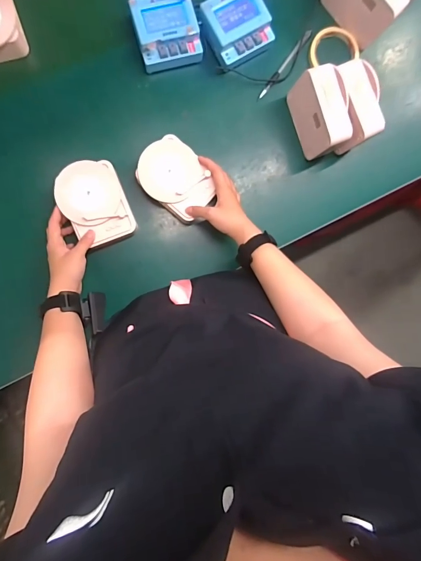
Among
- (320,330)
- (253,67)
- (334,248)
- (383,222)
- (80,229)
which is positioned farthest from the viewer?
(334,248)

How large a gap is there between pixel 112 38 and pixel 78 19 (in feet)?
0.20

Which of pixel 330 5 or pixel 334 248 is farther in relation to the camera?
pixel 334 248

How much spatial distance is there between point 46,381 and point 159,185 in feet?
1.12

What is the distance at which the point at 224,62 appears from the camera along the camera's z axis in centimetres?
57.7

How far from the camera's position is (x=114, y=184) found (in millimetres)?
551

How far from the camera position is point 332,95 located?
53.4 centimetres

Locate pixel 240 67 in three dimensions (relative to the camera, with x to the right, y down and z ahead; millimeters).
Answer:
(55, -384, 596)

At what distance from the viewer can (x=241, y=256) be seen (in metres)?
0.54

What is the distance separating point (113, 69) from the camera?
58.6cm

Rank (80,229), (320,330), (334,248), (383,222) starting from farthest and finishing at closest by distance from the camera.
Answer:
(334,248)
(383,222)
(80,229)
(320,330)

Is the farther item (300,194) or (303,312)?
(300,194)

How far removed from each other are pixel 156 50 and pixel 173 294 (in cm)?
41.9

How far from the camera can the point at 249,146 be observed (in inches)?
24.07

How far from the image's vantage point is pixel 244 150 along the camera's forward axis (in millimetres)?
610

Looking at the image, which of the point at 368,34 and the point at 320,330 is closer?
the point at 320,330

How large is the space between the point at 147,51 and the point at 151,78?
4.3cm

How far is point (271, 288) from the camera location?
0.48 metres

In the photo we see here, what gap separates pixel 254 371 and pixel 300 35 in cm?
63.4

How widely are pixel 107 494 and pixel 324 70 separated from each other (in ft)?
2.02

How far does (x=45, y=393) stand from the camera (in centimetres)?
40.3

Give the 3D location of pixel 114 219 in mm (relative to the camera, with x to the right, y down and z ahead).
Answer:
(-160, -101, 548)

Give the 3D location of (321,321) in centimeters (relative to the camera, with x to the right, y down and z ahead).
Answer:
(14.1, 5.2, 42.1)
